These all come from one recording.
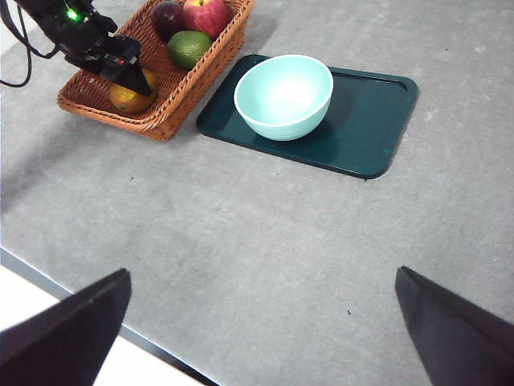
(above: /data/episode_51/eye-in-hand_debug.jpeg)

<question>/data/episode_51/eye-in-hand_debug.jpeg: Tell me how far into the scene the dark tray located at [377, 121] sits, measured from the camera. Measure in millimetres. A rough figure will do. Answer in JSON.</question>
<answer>{"value_mm": 449}</answer>
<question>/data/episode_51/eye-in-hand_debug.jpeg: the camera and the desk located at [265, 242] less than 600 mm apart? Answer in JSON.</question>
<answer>{"value": true}</answer>
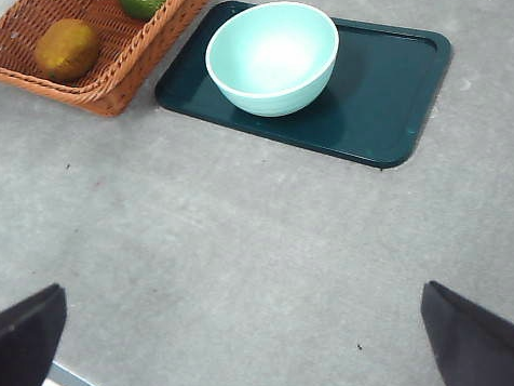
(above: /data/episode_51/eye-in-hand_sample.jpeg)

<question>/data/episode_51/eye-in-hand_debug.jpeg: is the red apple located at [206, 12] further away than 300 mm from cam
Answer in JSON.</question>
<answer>{"value": true}</answer>
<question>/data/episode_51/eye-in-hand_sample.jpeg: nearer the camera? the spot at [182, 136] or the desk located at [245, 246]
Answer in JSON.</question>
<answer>{"value": "desk located at [245, 246]"}</answer>
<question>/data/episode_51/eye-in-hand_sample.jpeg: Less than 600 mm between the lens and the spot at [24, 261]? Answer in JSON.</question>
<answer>{"value": true}</answer>
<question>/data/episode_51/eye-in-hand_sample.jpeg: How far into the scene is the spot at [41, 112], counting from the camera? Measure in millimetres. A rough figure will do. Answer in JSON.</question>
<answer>{"value_mm": 526}</answer>
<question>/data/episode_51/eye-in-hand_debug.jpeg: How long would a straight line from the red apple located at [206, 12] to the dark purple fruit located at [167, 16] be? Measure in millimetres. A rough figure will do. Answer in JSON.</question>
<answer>{"value_mm": 70}</answer>
